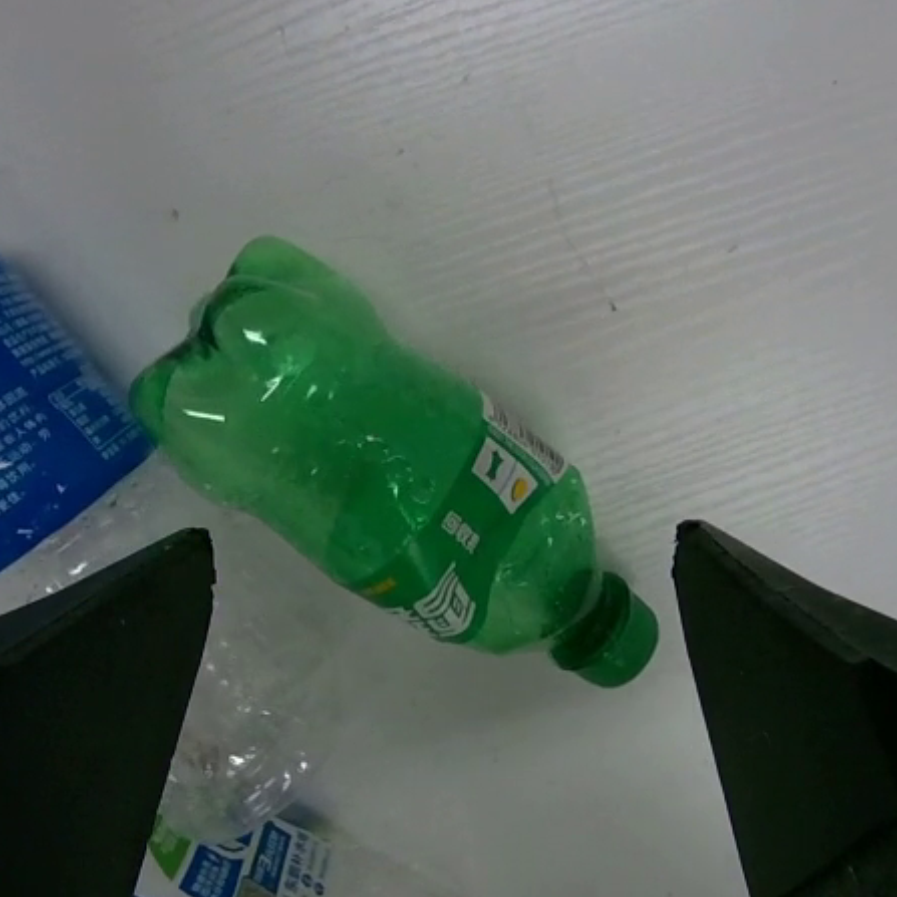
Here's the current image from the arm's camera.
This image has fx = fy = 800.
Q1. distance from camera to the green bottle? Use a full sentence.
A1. The distance between the camera and the green bottle comes out to 185 mm.

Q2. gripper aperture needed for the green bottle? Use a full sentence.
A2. The estimated width of the green bottle is 58 mm.

